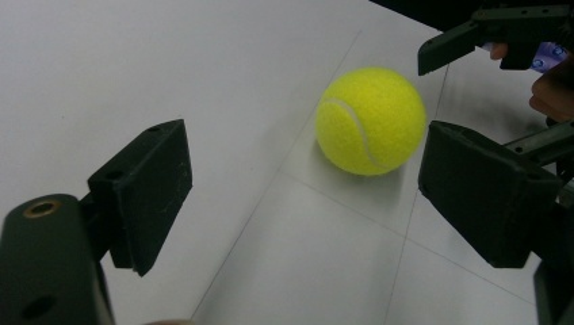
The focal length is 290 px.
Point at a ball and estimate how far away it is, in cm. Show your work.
Pixel: (371, 121)
Opposite edges: (316, 121), (425, 121)
Size in the image = 425 - 316 = 109 px
Real size: about 6.2 cm
Distance = focal length * real size / size in the image = 290 * 6.2 / 109 = 16.5 cm
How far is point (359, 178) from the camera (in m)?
0.204
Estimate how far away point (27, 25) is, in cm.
21.7
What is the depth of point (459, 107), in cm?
26.1
